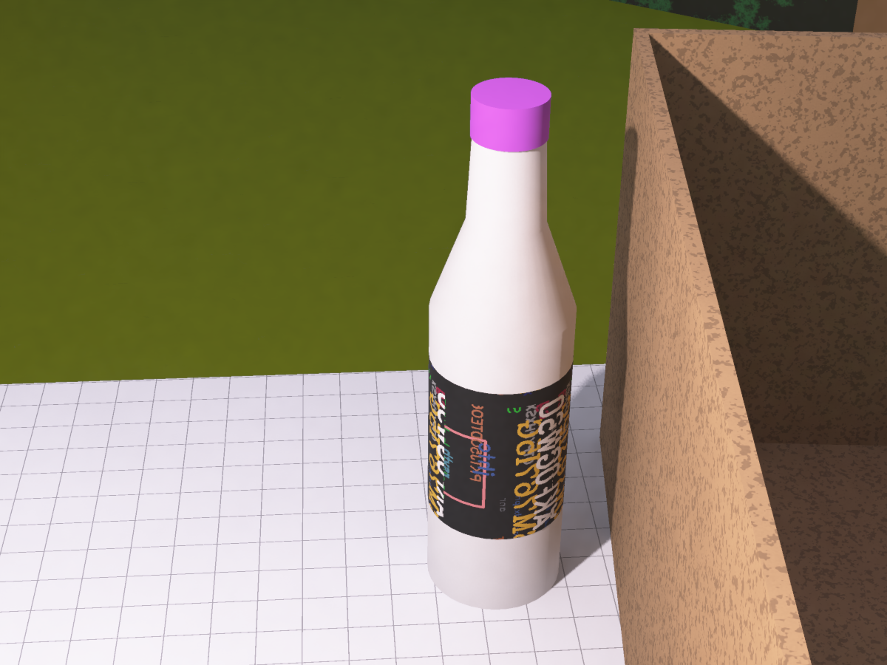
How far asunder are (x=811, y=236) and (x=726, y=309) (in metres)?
0.054

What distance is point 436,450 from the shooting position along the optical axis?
2.053ft

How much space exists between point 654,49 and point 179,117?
8.571 ft

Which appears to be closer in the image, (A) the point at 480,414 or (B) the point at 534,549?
(A) the point at 480,414

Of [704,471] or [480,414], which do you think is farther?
[480,414]

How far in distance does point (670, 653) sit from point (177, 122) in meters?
2.765

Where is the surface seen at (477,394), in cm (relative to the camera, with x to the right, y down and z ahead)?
(1.3, 2.5, 59.3)

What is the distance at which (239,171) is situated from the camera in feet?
9.623

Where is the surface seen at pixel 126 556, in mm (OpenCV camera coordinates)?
(-145, 103, 680)

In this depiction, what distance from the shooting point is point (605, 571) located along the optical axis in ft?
2.214

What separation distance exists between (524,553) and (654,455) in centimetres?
11.5

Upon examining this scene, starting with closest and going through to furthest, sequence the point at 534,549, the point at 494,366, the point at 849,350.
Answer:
the point at 494,366 → the point at 534,549 → the point at 849,350

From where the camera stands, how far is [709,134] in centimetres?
66.4

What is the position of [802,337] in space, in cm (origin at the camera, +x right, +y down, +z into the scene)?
(17.4, 0.2, 72.0)

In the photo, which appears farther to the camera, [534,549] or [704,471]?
[534,549]

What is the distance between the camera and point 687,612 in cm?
46.0

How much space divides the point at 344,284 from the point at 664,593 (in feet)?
6.824

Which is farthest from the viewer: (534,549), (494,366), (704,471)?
(534,549)

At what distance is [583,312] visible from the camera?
8.189 feet

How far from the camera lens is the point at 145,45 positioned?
11.463ft

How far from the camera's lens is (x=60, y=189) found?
285.9 cm

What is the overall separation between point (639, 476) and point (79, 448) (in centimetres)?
30.7

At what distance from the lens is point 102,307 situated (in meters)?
2.492
